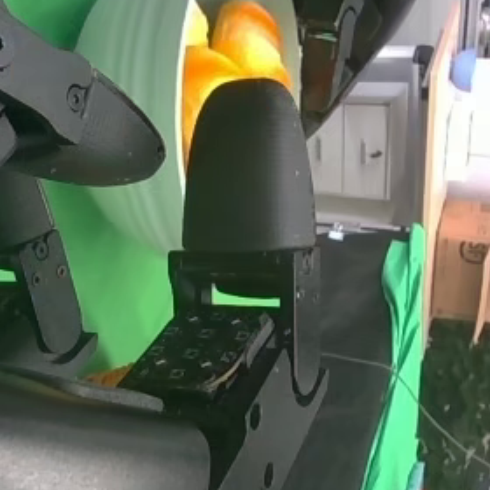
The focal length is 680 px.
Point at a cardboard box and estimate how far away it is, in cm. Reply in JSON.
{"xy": [483, 242], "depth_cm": 222.1}
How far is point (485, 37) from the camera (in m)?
2.408
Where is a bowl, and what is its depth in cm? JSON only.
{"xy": [130, 41], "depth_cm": 31.0}
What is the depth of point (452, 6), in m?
2.074
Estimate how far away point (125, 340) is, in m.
0.487
